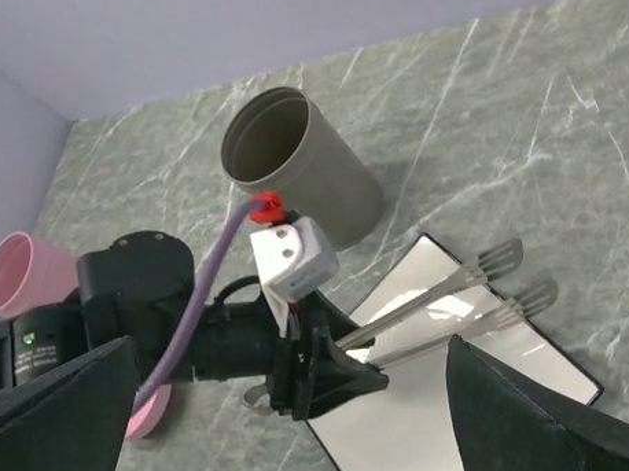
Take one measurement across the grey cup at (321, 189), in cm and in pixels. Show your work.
Actual span ≈ 18.0 cm
Edge pixels: (242, 110), (366, 234)
Span in pixels = √((366 - 242)² + (234 - 110)²) = 175 px
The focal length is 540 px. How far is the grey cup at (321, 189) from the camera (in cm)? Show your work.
Depth = focal length × actual span / span in pixels = 540 × 18.0 / 175 = 55.5 cm
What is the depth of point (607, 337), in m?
0.43
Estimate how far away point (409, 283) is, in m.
0.52
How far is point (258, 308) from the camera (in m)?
0.39
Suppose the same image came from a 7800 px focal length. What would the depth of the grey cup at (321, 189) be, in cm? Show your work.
Depth = focal length × actual span / span in pixels = 7800 × 18.0 / 175 = 802.3 cm
